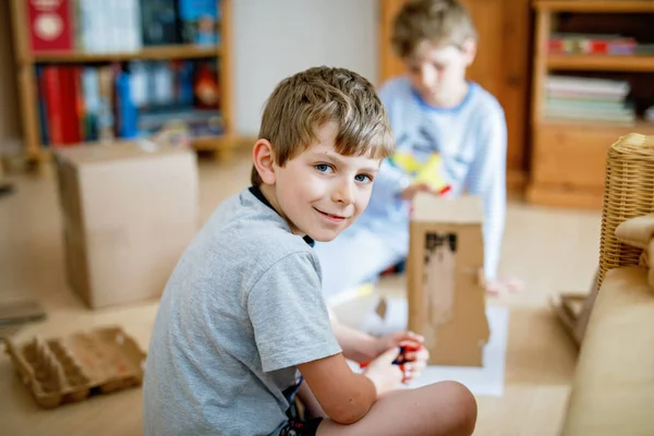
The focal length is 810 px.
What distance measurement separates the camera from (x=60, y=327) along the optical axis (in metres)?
1.87

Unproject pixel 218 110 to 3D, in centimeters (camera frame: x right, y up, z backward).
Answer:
(-45, 45, -338)

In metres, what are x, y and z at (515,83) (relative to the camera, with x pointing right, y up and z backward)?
(0.69, 0.49, -2.99)

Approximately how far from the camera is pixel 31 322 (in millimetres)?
1898

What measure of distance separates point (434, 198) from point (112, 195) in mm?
757

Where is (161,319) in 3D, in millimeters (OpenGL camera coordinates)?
(-226, -139, -1114)

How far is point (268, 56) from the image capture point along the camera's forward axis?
3.49 m

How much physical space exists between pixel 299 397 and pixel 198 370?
345 millimetres

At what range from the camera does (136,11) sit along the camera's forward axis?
313 cm

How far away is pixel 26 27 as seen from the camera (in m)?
2.93

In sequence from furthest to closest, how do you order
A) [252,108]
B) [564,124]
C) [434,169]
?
[252,108], [564,124], [434,169]

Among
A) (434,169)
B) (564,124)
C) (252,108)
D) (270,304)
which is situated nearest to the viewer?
(270,304)

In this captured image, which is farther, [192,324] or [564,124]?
[564,124]

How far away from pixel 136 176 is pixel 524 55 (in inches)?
64.4

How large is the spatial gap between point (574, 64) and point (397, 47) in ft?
3.27

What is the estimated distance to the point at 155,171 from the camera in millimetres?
1965

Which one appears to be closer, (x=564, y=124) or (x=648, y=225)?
(x=648, y=225)

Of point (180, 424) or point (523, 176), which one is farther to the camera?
point (523, 176)

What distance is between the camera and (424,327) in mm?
1644

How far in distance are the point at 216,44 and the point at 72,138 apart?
2.27ft

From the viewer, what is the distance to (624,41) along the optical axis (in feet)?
8.90

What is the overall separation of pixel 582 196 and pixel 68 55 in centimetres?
192

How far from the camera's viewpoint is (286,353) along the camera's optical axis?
38.7 inches
